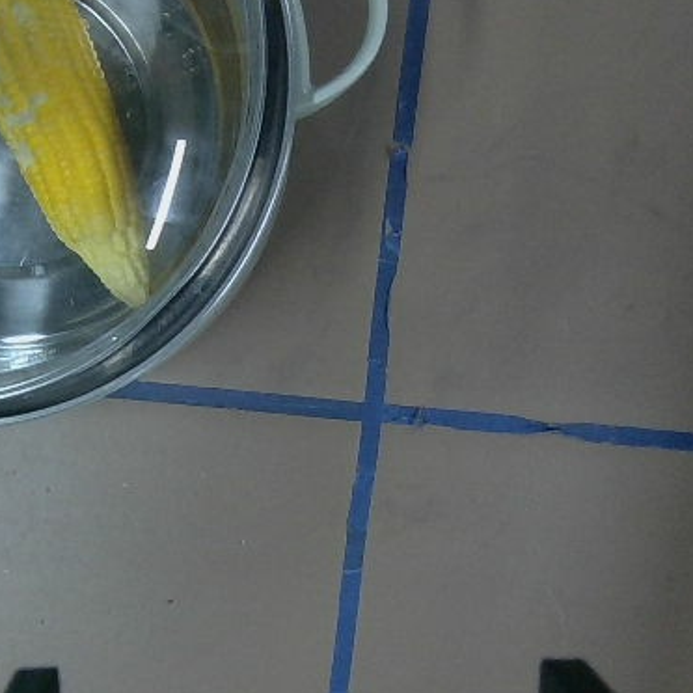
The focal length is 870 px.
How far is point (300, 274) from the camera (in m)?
0.43
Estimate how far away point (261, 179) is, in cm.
29.7
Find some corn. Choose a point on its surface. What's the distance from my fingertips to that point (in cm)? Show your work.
Where the fingertips would meet: pixel (294, 688), depth ≈ 16.0 cm
Corn: pixel (51, 105), depth ≈ 32.8 cm
Ahead = object depth - fingertip depth = 32.8 - 16.0 = 16.8 cm
Right of the fingertips ≈ -8.0 cm
Down from the fingertips ≈ -16.0 cm
Distance = √(ahead² + right² + down²) = √(16.8² + (-8.0)² + (-16.0)²) = 24.5 cm
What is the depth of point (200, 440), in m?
0.44
